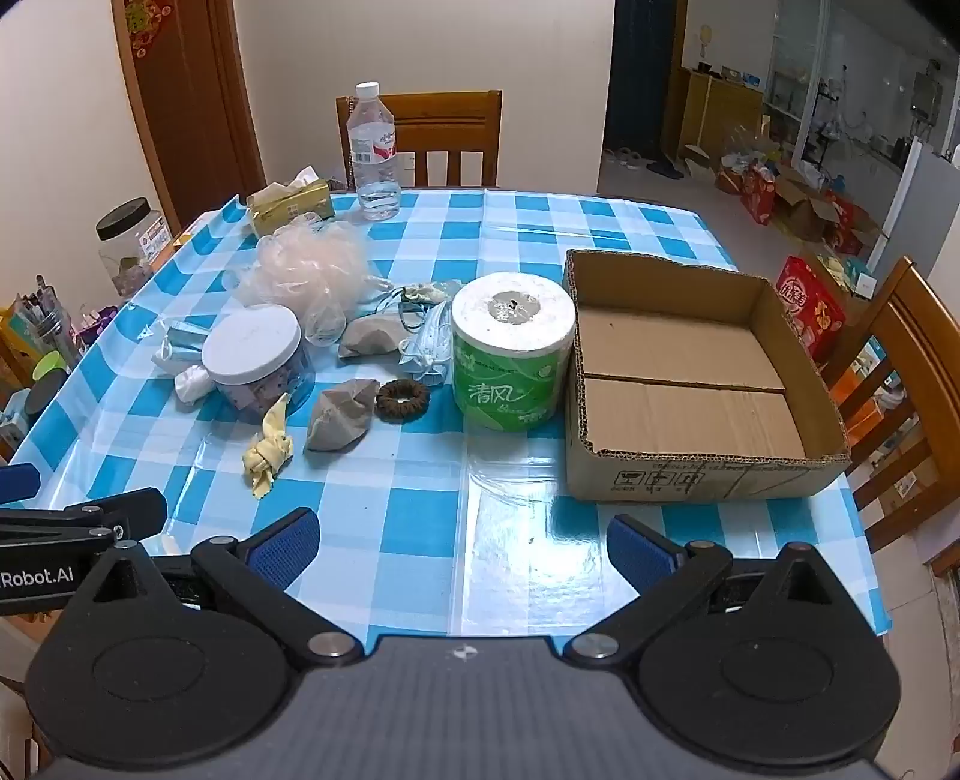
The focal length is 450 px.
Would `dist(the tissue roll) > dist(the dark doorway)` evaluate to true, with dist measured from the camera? no
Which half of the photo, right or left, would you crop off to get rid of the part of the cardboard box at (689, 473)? right
